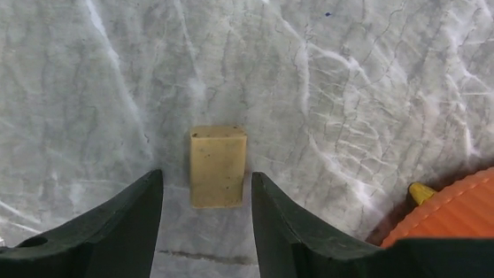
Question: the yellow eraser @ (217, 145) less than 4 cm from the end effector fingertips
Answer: Yes.

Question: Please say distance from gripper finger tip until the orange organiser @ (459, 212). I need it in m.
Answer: 0.105

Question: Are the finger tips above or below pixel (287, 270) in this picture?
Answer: Above.

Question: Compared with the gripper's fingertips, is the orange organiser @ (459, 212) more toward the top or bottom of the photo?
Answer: Bottom.

